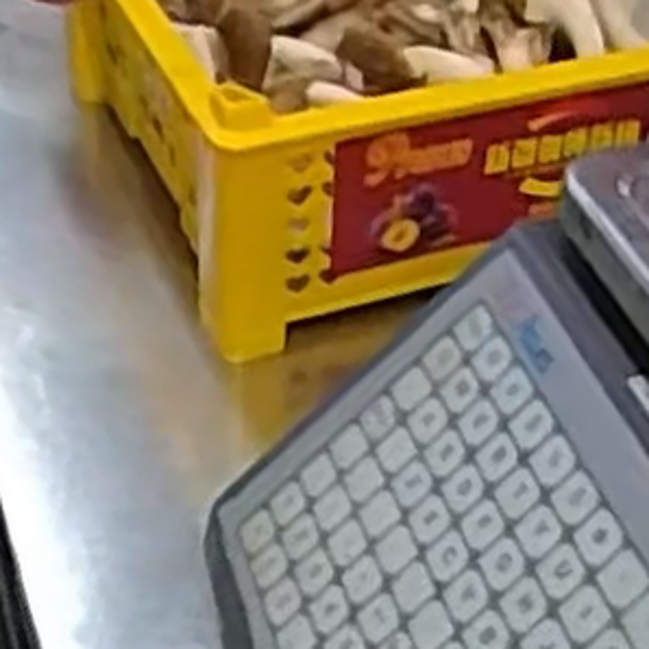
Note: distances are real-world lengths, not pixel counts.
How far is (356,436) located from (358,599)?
0.056 m

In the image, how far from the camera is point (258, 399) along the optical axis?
69.9 centimetres

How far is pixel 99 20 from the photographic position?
77.6 cm

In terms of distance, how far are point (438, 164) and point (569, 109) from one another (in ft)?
0.203

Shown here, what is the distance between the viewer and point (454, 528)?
44.3 cm

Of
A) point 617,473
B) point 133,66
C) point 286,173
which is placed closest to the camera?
point 617,473

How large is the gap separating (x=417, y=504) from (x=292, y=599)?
2.01 inches

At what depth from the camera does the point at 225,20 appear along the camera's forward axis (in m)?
0.691

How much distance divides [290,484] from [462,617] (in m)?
0.091

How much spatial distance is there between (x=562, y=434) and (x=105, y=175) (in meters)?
0.428

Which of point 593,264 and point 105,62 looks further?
point 105,62

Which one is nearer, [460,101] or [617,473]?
[617,473]

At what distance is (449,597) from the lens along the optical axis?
1.419ft

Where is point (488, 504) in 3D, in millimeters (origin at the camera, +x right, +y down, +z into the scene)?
(47, 52, 438)

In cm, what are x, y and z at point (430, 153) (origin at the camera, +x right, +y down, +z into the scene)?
(4.4, -7.2, 63.6)

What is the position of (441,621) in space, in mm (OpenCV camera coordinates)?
(33, 84, 432)

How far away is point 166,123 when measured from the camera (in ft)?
2.328

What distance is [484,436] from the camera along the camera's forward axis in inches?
17.79

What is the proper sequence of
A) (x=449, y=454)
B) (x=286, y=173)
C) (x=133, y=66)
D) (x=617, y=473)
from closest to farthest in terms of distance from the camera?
(x=617, y=473) → (x=449, y=454) → (x=286, y=173) → (x=133, y=66)

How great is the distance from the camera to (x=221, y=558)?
1.668 feet

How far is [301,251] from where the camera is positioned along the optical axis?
0.641 meters

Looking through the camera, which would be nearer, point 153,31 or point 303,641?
point 303,641
